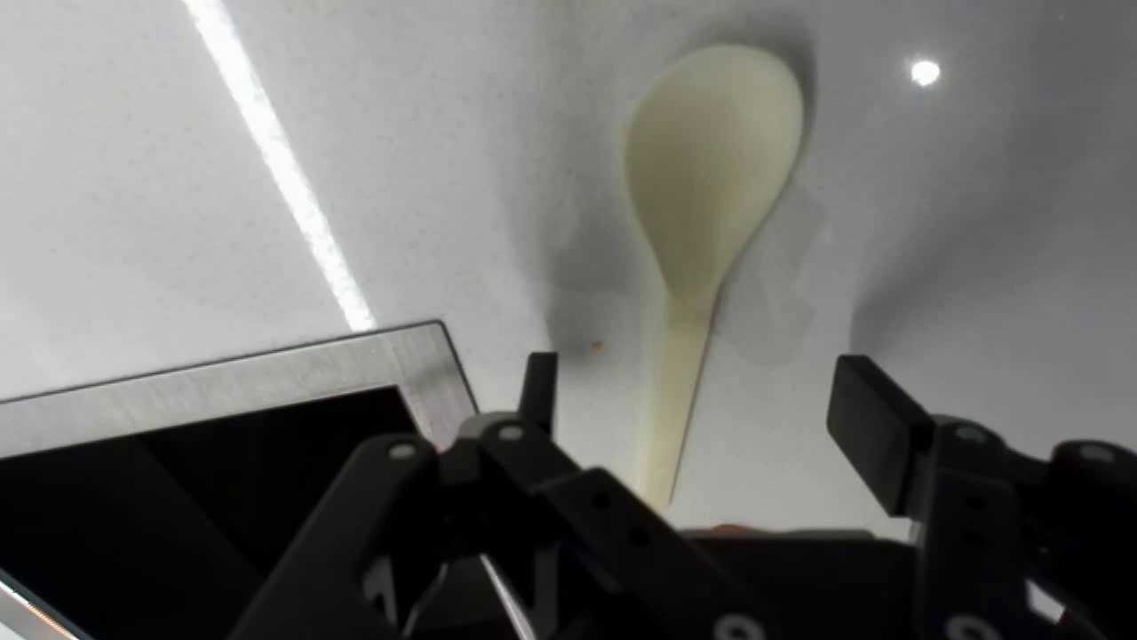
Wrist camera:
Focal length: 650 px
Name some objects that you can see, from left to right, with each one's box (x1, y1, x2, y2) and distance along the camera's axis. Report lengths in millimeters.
black induction cooktop: [0, 387, 415, 640]; 207 mm
cream plastic spoon: [623, 45, 804, 512]; 132 mm

